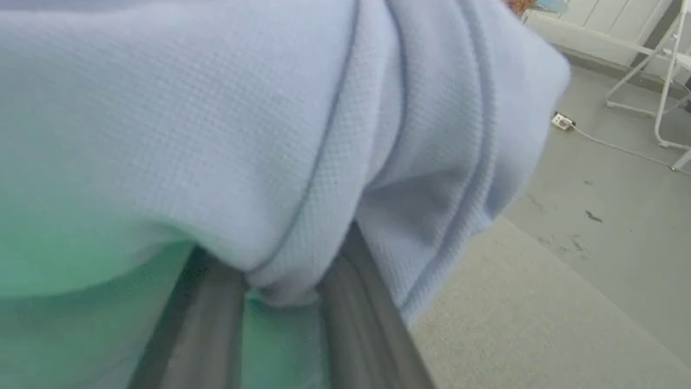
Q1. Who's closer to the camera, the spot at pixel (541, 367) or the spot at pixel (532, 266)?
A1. spot at pixel (541, 367)

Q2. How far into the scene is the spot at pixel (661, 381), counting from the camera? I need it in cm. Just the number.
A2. 56.0

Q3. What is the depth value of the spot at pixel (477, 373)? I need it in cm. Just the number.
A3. 46.1

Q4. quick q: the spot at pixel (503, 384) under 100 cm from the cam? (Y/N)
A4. Y

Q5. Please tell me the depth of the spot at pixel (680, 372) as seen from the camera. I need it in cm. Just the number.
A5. 58.3

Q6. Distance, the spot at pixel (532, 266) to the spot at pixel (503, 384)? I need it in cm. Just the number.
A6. 23.4

